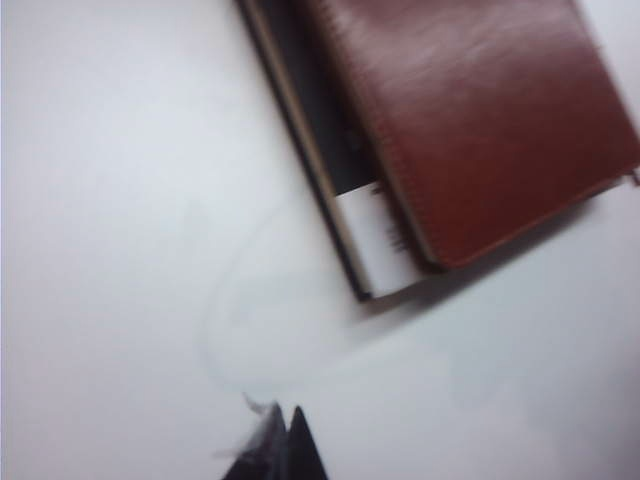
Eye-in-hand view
Operator: camera to pixel (373, 134) distance pls
A rough figure will do.
Robot: 190mm
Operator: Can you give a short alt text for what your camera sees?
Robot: A blurry view of a reddish-brown, leather-look item resting on a darker book-like object on a pale surface.
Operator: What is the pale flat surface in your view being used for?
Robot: Holding things up
Operator: How far back from the lens is pixel (75, 193)? A rough figure will do.
Robot: 190mm
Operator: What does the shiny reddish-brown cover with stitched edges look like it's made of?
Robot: Leather or imitation leather
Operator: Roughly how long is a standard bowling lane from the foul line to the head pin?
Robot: A standard bowling lane is about 18 metres (60 feet) from the foul line to the head pin.
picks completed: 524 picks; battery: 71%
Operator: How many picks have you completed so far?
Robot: 524 picks
